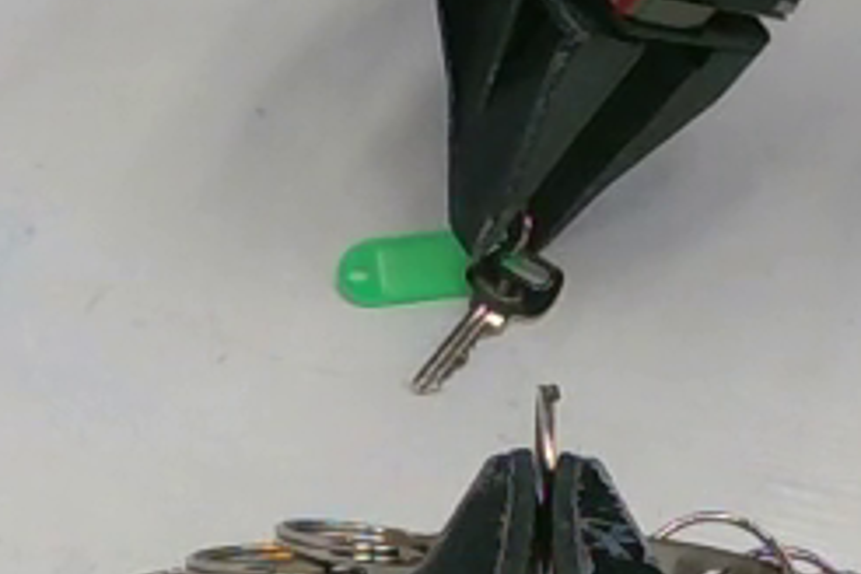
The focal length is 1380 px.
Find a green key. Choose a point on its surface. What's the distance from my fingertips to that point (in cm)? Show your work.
Where the fingertips would meet: at (540, 488), depth ~ 14.9 cm
Green key: at (397, 271), depth ~ 37.0 cm
Forward = object depth - fingertip depth = 37.0 - 14.9 = 22.1 cm
Right of the fingertips ~ -4.1 cm
Down from the fingertips ~ -3.3 cm
Straight-line distance = sqrt(forward**2 + right**2 + down**2) = sqrt(22.1**2 + (-4.1)**2 + (-3.3)**2) = 22.7 cm
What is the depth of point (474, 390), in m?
0.345
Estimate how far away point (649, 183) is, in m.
0.395
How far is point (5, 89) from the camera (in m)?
0.428
